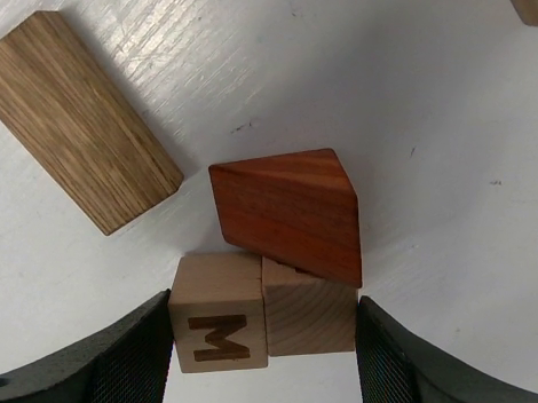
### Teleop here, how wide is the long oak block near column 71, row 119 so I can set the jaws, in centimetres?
3.2

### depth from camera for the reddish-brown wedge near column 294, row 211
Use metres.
0.129

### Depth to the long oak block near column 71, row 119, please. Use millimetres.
127

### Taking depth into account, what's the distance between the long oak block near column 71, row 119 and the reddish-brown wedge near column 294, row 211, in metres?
0.069

